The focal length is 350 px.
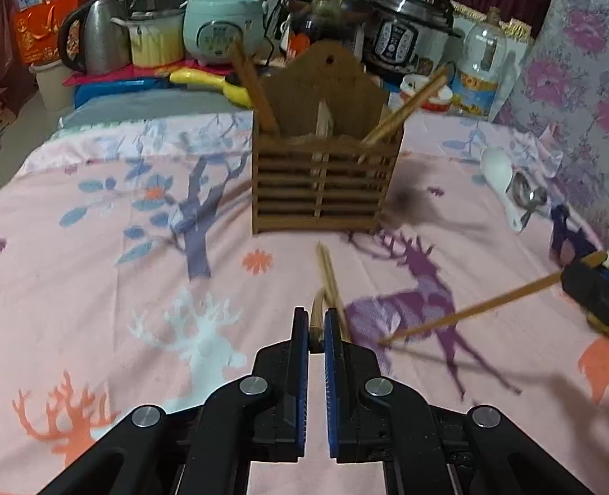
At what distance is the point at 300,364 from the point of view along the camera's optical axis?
0.09 m

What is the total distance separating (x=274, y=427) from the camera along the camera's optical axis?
0.229 feet

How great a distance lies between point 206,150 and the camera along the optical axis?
0.49 m

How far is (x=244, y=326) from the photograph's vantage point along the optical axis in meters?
0.29

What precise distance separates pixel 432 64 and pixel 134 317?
3.133 feet

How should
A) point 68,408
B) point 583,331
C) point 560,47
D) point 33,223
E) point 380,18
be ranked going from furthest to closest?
point 380,18
point 560,47
point 33,223
point 583,331
point 68,408

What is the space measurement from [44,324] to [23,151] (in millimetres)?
1559

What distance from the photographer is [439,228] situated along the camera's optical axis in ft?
1.34

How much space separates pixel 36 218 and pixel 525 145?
90.8 cm

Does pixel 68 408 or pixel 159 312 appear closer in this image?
pixel 68 408

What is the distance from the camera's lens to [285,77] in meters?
0.32

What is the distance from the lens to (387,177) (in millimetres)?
348

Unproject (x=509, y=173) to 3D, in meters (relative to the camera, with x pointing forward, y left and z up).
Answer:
(0.511, -0.352, 0.124)

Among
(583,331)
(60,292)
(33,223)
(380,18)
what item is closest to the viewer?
(60,292)

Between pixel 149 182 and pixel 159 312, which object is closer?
pixel 159 312

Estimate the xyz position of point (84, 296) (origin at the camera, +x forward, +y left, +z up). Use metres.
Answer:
(0.283, 0.212, -0.049)

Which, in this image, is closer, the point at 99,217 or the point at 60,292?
the point at 60,292

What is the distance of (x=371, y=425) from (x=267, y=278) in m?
0.27

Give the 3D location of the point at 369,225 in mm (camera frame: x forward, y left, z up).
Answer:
(389, -74, 25)

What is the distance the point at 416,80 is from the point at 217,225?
59.6 cm

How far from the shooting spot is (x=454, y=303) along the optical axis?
0.33 meters

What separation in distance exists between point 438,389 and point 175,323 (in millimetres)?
233

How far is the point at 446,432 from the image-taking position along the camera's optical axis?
0.07 metres
